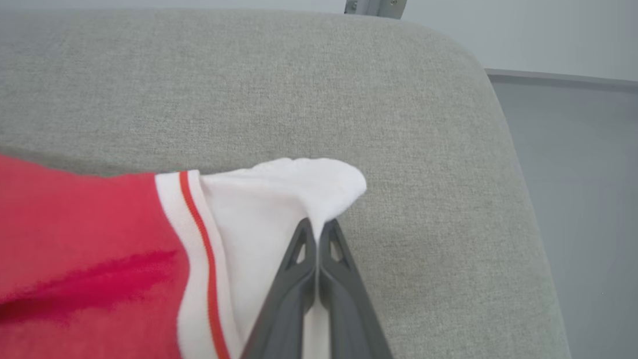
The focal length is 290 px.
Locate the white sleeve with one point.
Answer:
[270, 211]

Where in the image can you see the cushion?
[229, 73]

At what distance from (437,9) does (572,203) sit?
499 millimetres

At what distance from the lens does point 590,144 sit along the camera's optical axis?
70.8 centimetres

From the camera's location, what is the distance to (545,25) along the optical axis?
0.576 m

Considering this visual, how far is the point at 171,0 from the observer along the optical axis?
0.398 m

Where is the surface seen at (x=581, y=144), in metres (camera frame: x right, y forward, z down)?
(0.647, 0.706, -0.087)

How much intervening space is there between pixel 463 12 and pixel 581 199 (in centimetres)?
47.5

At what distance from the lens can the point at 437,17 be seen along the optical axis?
1.780ft

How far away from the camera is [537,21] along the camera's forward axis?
565 mm

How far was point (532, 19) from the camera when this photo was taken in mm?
562

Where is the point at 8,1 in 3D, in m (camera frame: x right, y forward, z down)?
(-0.419, 0.362, -0.242)

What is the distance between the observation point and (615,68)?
693 millimetres

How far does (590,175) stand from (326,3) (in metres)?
0.708

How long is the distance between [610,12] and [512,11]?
22.1 cm

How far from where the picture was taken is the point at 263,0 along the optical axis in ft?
1.364
